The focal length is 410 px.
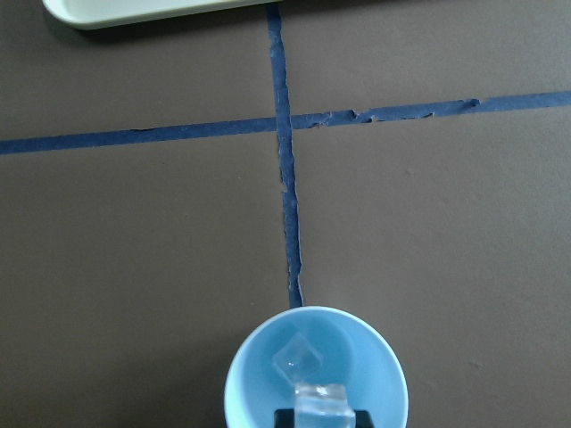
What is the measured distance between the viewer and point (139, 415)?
0.254m

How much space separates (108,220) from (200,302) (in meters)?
0.082

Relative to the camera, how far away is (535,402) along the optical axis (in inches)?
9.68

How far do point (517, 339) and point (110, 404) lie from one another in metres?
0.254

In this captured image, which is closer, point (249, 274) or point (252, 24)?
point (249, 274)

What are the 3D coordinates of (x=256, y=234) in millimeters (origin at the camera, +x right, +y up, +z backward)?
(-19, -14, -267)

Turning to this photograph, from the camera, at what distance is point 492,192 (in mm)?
265

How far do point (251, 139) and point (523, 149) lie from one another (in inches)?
7.00

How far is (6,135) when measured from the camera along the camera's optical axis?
0.284m

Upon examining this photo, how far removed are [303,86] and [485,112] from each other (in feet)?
0.399

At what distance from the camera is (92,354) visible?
261mm

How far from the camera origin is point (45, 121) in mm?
284

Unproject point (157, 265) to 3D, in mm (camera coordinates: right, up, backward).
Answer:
(-84, -34, -267)

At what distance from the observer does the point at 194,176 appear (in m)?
0.274

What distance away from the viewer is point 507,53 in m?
0.277

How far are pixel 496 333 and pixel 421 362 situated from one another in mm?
49

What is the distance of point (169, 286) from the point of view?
26.5 centimetres

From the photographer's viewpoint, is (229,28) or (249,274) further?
(229,28)

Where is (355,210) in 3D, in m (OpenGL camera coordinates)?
(0.045, 0.001, -0.267)

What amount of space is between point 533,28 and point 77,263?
13.52 inches
